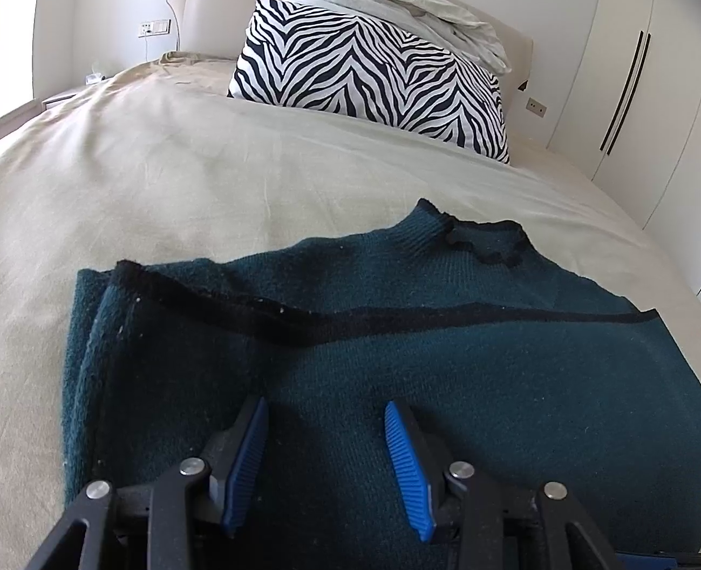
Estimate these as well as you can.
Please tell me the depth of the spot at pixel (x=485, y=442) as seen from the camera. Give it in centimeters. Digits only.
10.4
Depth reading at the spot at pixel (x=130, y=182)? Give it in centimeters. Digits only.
19.7
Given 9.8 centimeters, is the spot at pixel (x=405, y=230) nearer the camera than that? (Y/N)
N
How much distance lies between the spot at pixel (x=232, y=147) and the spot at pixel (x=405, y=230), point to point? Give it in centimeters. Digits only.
18.5
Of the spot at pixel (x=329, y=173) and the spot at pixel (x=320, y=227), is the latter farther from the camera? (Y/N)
N
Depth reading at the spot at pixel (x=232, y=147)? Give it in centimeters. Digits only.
27.7
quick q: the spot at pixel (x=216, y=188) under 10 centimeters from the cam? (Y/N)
N
